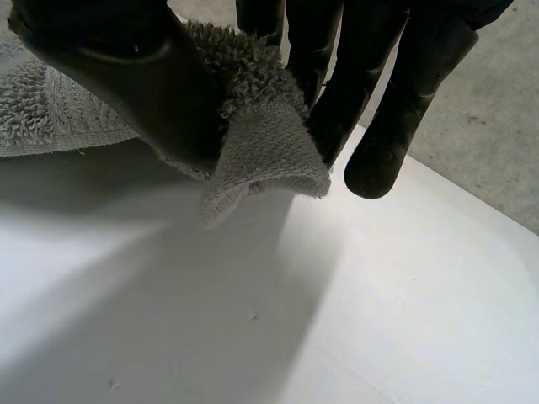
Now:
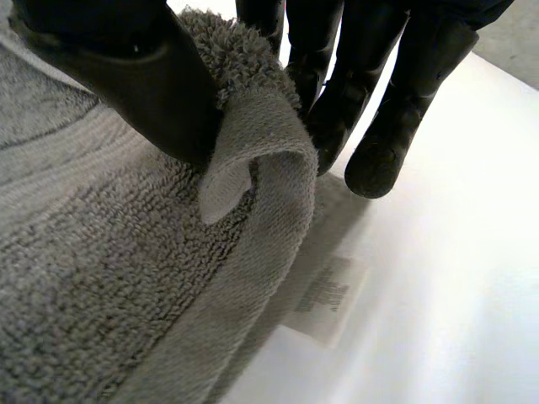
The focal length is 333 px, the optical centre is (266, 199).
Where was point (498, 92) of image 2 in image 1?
[427, 179]
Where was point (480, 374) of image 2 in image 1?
[482, 357]
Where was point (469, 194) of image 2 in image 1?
[434, 242]
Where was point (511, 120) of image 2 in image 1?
[442, 198]
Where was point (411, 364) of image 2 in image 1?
[438, 346]
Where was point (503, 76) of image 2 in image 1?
[427, 169]
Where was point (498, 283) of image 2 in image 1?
[472, 299]
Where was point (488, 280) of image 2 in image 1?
[465, 297]
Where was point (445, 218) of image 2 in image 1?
[425, 255]
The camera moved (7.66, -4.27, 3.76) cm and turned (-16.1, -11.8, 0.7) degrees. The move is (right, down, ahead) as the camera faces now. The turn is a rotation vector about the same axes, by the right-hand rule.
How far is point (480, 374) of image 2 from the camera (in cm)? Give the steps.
Same point in image 1: (482, 357)
Lens distortion: small
Corrected for the turn = (482, 357) rotated by (16.1, 11.8, -0.7) degrees = (569, 266)
Disparity in y = 266 - 374 = -108 px
Pixels from centre = 266 - 199 = 67 px
Depth = (focal length * move down - pixels from centre * move ahead) / disparity = (333 * (-4.27) - 67 * 3.76) / (-108) = (-1421.91 - 251.92) / (-108) = -1673.83 / (-108) = 15.5 cm
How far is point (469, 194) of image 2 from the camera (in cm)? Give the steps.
Same point in image 1: (434, 242)
Lens distortion: small
Corrected for the turn = (434, 242) rotated by (16.1, 11.8, -0.7) degrees = (533, 144)
Disparity in x = 533 - 469 = 64 px
Pixels from centre = 533 - 266 = 267 px
Depth = (focal length * move right - pixels from centre * move ahead) / disparity = (333 * 7.66 - 267 * 3.76) / 64 = (2550.78 - 1003.92) / 64 = 1546.86 / 64 = 24.2 cm
